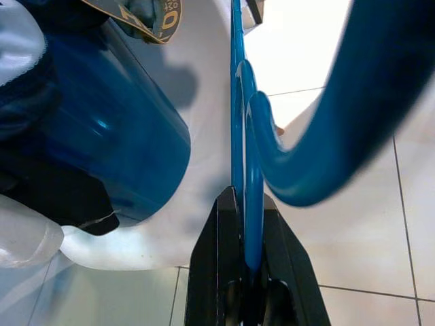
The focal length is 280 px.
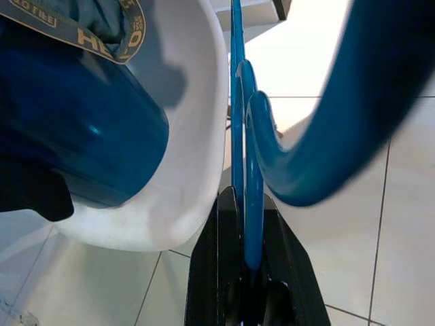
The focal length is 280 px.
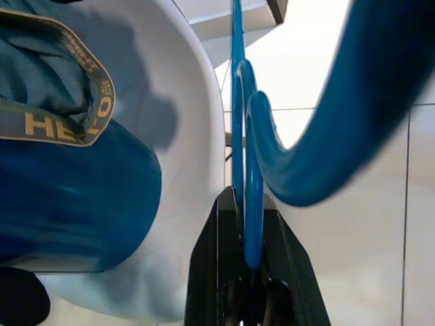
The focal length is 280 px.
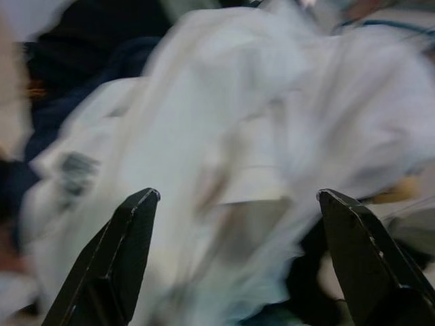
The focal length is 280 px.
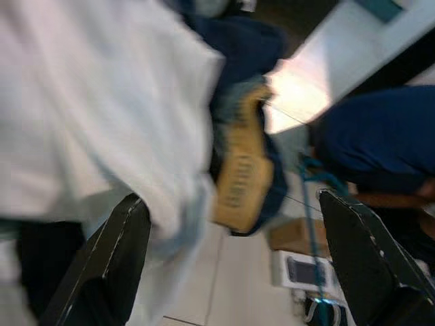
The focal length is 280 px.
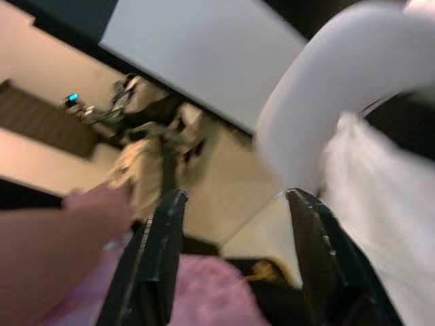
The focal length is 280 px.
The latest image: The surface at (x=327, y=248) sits 7.7 cm from the camera.
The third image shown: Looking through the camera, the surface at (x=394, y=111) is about 6.9 cm away.
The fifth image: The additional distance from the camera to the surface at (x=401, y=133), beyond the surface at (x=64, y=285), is 82.5 cm.
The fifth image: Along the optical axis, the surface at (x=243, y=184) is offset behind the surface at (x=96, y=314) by 13.5 cm.
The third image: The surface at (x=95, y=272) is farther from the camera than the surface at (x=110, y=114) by 16.9 cm.
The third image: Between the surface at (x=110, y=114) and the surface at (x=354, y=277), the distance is 60.2 cm.
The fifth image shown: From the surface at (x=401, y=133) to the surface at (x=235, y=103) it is 86.5 cm.
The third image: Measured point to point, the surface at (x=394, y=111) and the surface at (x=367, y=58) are 1.5 cm apart.
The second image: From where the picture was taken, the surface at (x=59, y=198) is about 31.9 cm away.
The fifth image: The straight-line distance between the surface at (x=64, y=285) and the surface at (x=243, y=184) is 14.9 cm.
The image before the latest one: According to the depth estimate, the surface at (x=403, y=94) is 92.8 cm from the camera.
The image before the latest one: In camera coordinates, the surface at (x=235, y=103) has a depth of 23.3 cm.
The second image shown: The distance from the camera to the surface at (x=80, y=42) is 26.9 cm.
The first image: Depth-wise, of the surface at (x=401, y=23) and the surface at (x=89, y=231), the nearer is the surface at (x=401, y=23).
